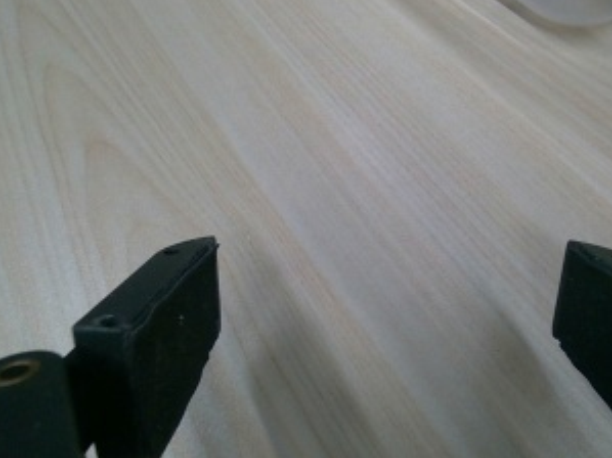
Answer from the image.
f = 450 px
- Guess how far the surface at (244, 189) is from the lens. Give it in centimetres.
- 13.8cm.
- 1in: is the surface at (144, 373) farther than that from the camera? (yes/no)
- Yes.
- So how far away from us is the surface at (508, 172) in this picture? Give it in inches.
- 5.1in.
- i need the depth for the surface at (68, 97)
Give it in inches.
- 6.4in.
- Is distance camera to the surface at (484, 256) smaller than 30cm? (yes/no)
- Yes.
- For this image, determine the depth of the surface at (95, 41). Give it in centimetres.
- 17.4cm.
